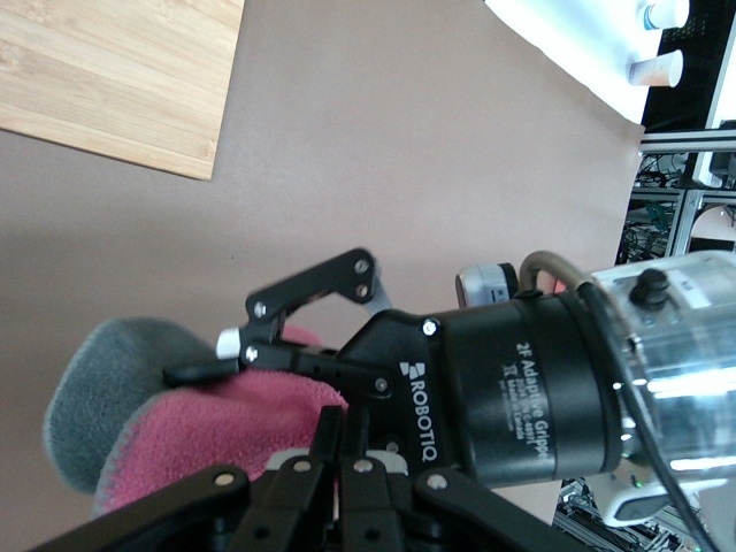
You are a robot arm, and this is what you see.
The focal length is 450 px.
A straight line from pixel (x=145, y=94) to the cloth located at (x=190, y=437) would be 37.8 centimeters long.
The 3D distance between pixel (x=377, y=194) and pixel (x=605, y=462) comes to 49.5 centimeters.
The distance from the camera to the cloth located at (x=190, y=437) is 15.0 centimeters.
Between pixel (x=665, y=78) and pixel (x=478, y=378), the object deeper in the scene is pixel (x=665, y=78).
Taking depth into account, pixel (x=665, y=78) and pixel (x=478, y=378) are 112.7 centimeters apart.
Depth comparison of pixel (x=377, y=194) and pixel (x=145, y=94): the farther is pixel (x=377, y=194).
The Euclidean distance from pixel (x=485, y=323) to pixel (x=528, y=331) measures 1.8 centimeters.
